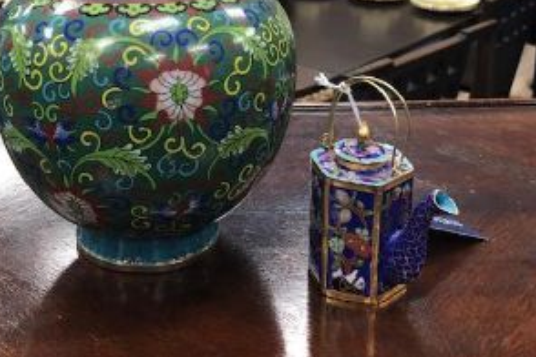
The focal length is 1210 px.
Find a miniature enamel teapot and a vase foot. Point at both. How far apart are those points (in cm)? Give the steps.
Miniature enamel teapot: pixel (367, 210), depth ≈ 62.8 cm
Vase foot: pixel (144, 250), depth ≈ 66.8 cm
Offset across the image ≈ 12.1 cm
Depth offset = 66.8 − 62.8 = 4.0 cm
Total distance = √(offset across the image² + depth offset²) = √(12.1² + 4.0²) = 12.7 cm
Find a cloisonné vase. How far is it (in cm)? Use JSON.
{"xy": [139, 40], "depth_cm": 61.4}
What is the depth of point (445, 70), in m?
0.959
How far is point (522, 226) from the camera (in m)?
0.702
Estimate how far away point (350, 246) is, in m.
0.636
